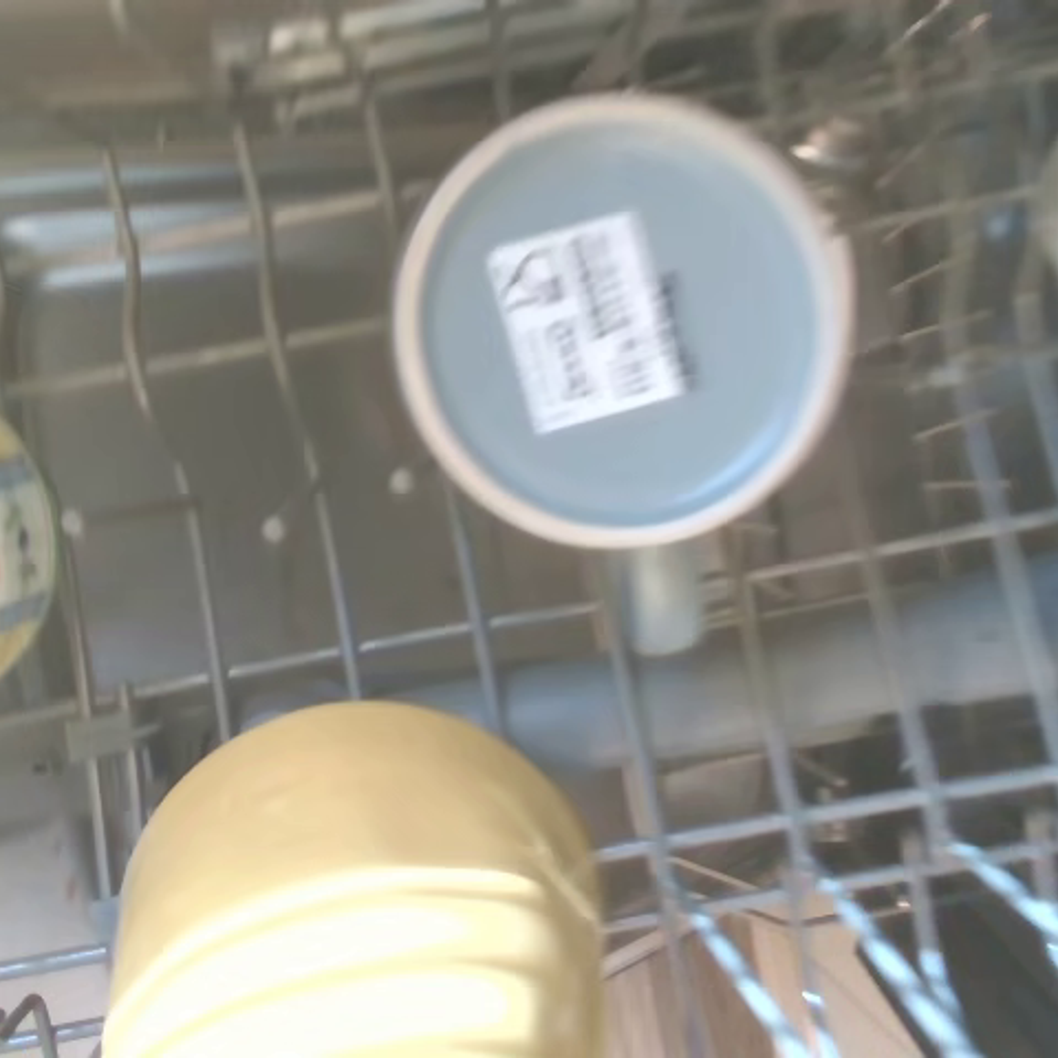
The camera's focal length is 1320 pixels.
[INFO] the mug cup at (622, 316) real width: 76 mm
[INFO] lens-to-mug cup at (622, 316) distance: 225 mm
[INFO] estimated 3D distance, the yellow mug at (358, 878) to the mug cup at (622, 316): 109 mm
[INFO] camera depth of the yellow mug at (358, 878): 236 mm
